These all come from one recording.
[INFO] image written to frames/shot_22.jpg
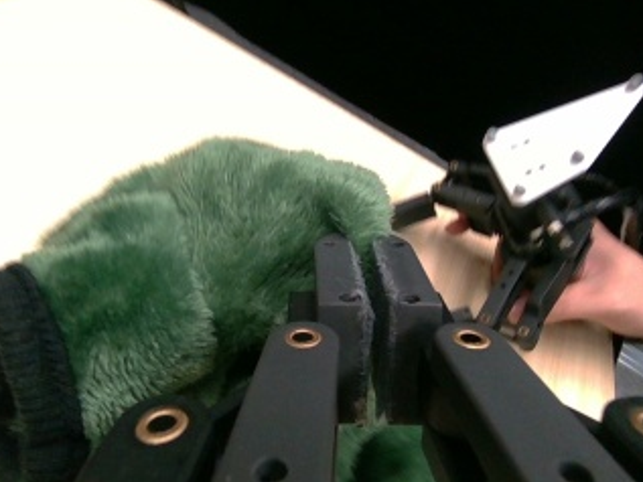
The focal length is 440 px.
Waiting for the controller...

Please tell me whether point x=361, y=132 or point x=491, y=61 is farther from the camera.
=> point x=491, y=61
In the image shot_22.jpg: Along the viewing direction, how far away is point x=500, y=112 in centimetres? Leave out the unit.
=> 113.8
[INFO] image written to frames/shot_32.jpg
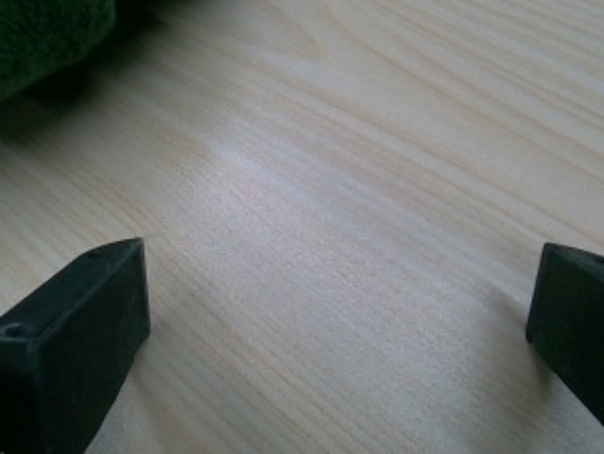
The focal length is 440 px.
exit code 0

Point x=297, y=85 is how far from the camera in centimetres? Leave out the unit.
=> 13.7
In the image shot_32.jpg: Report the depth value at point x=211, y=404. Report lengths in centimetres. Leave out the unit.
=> 9.3
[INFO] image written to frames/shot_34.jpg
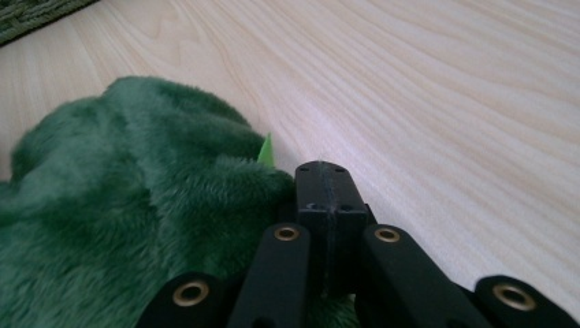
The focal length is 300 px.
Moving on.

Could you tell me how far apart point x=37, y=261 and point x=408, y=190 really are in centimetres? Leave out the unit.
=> 13.1
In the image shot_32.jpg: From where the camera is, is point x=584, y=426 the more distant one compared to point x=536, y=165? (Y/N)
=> N
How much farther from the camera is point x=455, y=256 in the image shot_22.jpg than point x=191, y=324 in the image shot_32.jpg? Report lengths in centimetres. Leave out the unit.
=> 25.9
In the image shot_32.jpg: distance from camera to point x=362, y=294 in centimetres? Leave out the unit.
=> 10.5
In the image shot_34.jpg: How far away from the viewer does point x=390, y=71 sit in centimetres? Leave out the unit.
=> 16.8
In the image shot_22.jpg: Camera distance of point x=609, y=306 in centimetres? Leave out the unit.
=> 28.7
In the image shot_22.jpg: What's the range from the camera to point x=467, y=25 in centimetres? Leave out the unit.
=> 105.7
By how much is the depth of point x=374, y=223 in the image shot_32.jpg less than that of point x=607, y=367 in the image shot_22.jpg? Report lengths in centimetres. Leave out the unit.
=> 22.3
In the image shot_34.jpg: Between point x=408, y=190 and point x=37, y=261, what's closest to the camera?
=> point x=37, y=261
